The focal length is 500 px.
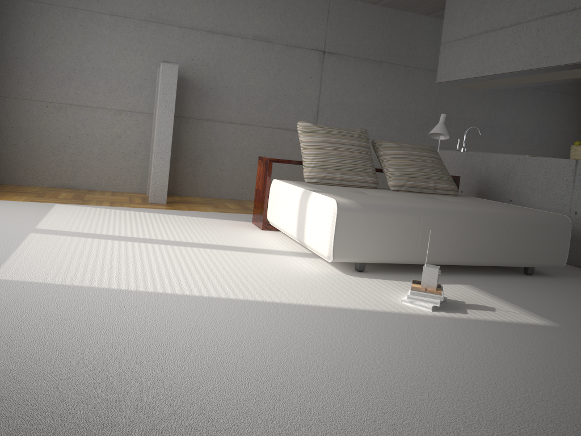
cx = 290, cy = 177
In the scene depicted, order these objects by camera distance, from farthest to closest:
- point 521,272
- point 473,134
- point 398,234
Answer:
point 473,134
point 521,272
point 398,234

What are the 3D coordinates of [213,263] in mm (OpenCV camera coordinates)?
(-527, 588, 3437)

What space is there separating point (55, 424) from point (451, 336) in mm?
1814

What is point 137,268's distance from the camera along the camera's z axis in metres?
3.13

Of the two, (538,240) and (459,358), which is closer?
(459,358)

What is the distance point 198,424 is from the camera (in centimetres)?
150

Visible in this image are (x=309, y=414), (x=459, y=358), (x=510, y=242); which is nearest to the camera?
(x=309, y=414)

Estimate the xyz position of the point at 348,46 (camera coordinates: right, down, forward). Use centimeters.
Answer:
(88, -199, 763)

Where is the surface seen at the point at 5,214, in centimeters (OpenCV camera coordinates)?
(-249, 32, 437)

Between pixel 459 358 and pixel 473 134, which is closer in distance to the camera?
pixel 459 358

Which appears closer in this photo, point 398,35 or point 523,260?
point 523,260

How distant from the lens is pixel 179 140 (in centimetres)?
696

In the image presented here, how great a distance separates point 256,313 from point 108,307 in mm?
713

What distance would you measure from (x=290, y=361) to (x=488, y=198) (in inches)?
182

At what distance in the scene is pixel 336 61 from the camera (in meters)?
7.59

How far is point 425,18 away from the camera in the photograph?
8.01 m

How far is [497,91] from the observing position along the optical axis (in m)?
8.58

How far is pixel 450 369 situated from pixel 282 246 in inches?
91.3

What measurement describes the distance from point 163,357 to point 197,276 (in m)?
1.18

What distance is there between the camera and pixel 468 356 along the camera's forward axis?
7.39 ft

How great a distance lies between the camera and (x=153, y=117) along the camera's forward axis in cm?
657

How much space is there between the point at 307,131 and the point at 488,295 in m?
2.33

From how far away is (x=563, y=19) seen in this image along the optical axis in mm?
5130
